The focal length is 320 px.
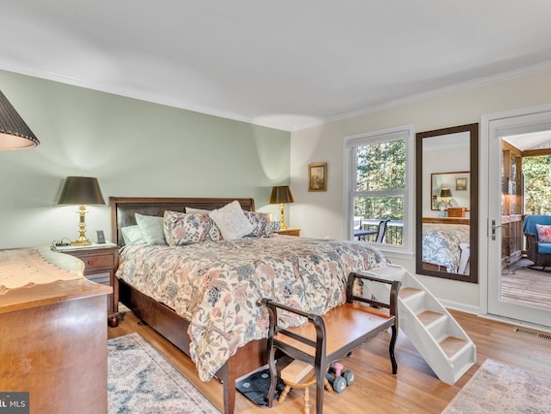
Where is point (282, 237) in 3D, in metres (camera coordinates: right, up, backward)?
(0.08, -0.37, -3.91)

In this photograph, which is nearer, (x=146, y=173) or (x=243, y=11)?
(x=243, y=11)

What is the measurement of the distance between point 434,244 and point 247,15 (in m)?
3.22

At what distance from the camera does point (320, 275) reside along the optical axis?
94.8 inches

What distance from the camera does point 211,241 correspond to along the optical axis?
11.2 ft

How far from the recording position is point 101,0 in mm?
2106

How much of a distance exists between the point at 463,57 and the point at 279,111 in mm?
2371

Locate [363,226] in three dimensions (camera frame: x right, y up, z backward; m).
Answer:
(1.29, -0.28, -4.67)

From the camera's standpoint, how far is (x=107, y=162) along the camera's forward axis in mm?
3595

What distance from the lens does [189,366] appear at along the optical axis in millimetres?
2382

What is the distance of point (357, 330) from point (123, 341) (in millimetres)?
2035

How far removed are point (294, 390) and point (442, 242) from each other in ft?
8.60

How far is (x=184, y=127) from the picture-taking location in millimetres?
4221

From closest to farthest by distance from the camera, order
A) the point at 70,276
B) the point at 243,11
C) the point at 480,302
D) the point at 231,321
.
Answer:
the point at 70,276 → the point at 231,321 → the point at 243,11 → the point at 480,302

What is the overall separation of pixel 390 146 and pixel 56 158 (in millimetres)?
3991

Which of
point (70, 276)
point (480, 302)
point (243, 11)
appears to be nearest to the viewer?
point (70, 276)

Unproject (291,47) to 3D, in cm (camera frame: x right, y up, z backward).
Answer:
(14, 138, -275)

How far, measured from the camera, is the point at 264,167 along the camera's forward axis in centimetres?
520

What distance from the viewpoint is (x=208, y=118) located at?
4466mm

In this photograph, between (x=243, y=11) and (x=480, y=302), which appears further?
(x=480, y=302)

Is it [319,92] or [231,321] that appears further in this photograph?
[319,92]

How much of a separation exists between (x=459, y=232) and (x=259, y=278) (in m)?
2.76

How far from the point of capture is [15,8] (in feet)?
7.18
